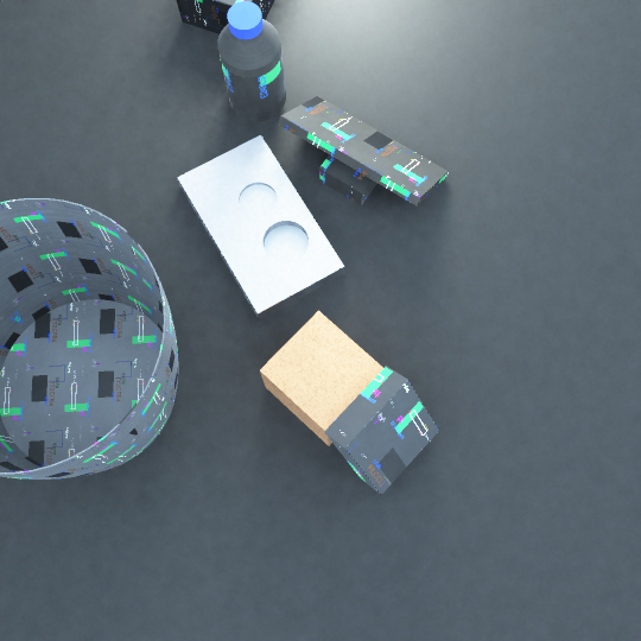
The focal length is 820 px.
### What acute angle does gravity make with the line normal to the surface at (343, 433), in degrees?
33

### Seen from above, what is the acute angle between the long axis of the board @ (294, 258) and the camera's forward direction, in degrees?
26

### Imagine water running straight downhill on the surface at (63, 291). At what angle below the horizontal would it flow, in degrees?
79

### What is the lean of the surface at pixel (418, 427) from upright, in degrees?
33

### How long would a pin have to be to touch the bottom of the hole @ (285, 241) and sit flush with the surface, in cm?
1.0

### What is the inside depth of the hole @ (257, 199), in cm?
0.4

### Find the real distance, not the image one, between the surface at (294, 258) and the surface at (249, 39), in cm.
19.8

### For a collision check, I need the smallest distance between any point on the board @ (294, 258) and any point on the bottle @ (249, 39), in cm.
2.6

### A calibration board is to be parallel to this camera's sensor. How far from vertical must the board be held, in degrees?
72

